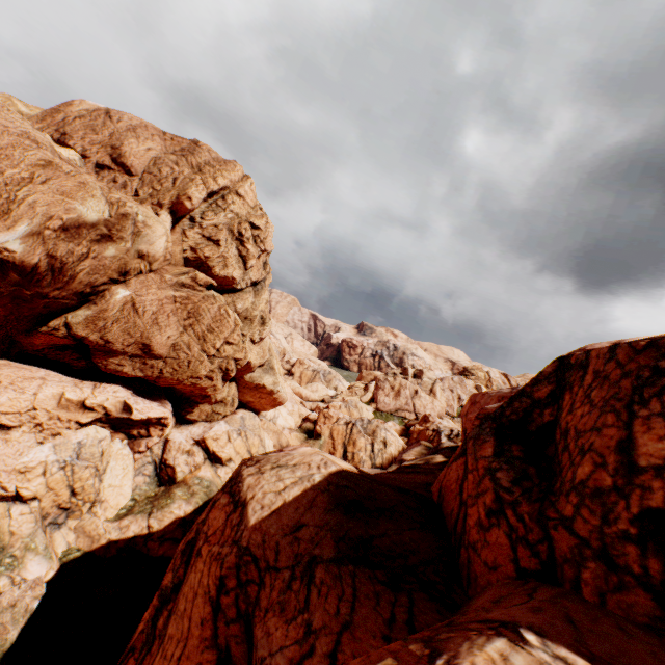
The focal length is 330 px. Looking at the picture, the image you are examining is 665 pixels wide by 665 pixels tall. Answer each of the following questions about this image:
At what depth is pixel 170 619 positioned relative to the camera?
12664mm

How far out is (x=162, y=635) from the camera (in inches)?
506

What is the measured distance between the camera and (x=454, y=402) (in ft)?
198

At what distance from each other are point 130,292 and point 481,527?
85.3ft

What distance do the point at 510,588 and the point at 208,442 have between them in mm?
29599

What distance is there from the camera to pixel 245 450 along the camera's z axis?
3412 centimetres

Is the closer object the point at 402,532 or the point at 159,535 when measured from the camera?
the point at 402,532

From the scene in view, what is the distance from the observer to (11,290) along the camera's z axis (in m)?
18.4

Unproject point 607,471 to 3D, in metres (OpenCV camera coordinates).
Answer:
(5.53, 2.79, 6.69)

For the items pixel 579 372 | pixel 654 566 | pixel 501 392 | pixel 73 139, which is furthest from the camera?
pixel 73 139

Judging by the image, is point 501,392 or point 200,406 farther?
point 200,406

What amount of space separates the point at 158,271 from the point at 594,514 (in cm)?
3081

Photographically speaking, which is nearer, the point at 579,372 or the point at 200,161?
the point at 579,372

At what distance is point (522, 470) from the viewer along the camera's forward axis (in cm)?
954

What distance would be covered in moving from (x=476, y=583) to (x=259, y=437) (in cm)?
3037

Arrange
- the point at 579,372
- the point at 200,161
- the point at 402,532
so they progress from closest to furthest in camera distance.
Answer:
1. the point at 579,372
2. the point at 402,532
3. the point at 200,161

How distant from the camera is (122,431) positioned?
27.5 metres

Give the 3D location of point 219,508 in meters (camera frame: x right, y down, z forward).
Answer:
(-4.73, 7.39, 13.96)

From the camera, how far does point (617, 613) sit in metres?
5.64

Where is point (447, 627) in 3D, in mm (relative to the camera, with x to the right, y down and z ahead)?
(2058, 5281, 5961)

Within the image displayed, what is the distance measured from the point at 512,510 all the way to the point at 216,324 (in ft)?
85.1

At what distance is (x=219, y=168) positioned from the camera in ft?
106

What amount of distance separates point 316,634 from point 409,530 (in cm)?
486
